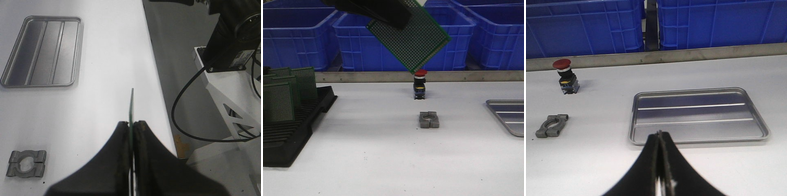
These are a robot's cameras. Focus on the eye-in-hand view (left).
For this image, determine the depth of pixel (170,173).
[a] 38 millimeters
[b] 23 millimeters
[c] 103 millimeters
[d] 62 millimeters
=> [d]
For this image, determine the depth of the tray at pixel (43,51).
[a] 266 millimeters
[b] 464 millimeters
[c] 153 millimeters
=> [b]
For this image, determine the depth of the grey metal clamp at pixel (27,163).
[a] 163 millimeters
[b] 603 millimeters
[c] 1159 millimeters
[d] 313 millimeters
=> [d]
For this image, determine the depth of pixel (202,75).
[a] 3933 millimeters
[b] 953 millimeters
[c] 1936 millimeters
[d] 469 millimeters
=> [d]
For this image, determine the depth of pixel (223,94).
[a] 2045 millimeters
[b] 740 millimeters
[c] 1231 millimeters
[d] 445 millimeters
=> [d]
